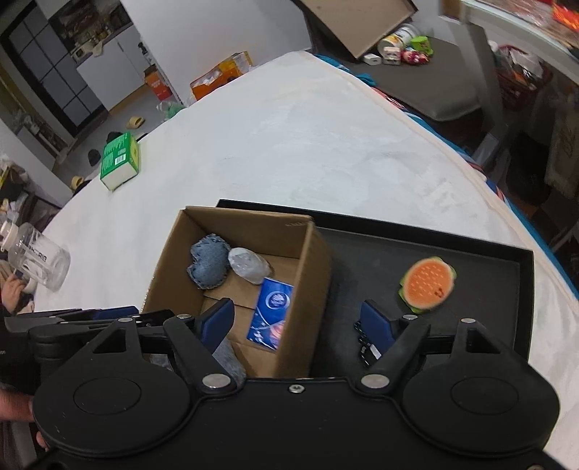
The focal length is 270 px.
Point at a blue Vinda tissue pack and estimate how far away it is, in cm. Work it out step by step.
Location: (271, 312)
Edge pixels: (261, 345), (280, 281)
Apparent size = sqrt((280 - 261)^2 + (345 - 281)^2) = 67 px
Actual size: about 7.0 cm
Depth = focal length * actual size / apparent size = 270 * 7.0 / 67 = 28.2 cm
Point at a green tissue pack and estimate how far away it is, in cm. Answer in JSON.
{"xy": [119, 161], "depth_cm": 52.1}
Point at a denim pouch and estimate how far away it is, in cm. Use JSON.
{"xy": [208, 265], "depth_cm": 29.7}
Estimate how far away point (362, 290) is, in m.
0.289
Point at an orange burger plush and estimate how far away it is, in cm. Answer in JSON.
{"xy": [427, 283], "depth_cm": 24.5}
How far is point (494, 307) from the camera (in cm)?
23.5
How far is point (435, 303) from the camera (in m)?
0.235
